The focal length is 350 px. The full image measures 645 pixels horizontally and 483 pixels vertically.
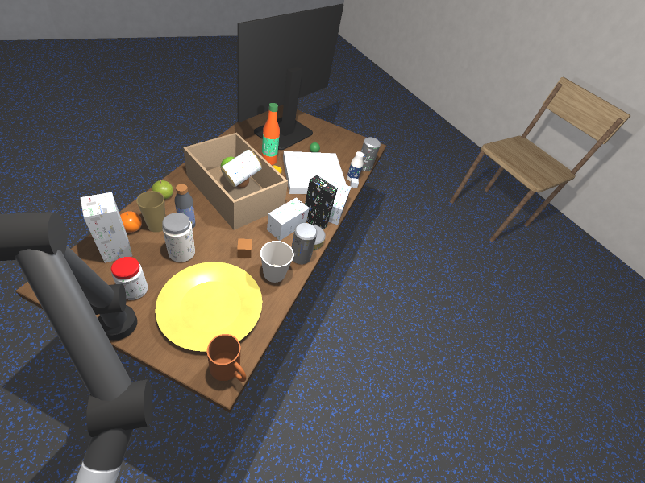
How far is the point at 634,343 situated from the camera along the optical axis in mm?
1942

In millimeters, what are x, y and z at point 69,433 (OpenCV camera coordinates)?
(-876, 666, 1221)

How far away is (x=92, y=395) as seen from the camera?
1.523 ft

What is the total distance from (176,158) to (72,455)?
1.65 m

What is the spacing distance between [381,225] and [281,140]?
3.135 ft

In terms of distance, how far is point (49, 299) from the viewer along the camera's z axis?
45.1 cm

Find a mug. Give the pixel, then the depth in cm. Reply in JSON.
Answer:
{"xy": [222, 354], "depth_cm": 85.2}

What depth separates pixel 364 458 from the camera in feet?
4.38

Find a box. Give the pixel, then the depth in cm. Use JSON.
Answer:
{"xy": [106, 226], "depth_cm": 87.3}

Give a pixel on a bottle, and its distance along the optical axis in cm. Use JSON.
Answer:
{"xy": [271, 135], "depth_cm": 126.3}

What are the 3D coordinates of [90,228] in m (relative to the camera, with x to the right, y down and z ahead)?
(-0.563, -0.032, 0.856)

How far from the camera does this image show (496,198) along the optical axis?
2598 mm

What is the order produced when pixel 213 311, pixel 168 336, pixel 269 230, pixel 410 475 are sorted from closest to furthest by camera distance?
pixel 168 336, pixel 213 311, pixel 269 230, pixel 410 475

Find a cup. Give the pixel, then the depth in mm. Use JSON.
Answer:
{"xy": [276, 257], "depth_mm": 1034}

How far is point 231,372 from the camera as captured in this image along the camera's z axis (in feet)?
2.61

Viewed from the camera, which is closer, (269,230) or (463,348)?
(269,230)

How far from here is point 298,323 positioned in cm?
165.2

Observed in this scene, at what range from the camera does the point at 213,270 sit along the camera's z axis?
0.99m

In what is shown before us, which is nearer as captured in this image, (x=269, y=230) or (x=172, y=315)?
(x=172, y=315)

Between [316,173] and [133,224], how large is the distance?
0.64 meters

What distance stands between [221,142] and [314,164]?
1.156 ft
